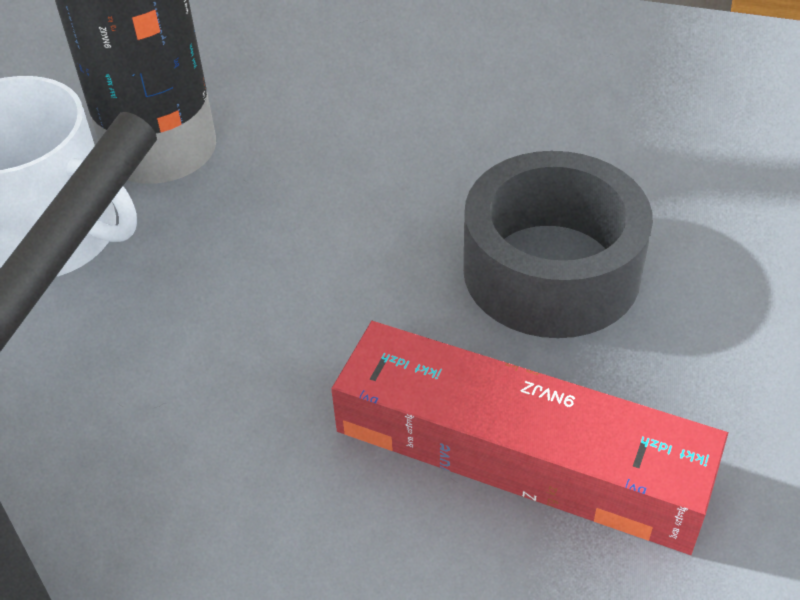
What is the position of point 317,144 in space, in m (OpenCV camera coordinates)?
(-0.055, -0.104, 0.723)

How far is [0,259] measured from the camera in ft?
2.081

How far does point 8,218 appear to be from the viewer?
1.993ft

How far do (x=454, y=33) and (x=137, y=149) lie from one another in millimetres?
357

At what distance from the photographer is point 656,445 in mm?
508

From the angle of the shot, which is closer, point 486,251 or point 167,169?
point 486,251

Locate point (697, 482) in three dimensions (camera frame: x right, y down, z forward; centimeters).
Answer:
(13.7, 8.4, 49.4)

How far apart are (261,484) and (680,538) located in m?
0.207

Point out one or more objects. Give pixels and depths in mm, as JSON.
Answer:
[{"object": "box", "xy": [531, 434], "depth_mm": 514}, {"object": "mug", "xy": [36, 183], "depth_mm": 596}]

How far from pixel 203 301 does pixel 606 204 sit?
0.795 feet

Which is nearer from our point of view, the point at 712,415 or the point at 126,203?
the point at 712,415

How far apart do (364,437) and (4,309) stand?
19.0cm

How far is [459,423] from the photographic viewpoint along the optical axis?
1.706 ft

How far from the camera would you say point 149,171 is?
693mm

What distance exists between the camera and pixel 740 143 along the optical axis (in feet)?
2.331

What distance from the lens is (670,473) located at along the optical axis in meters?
0.498

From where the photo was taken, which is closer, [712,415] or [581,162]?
[712,415]

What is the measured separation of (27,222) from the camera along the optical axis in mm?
612
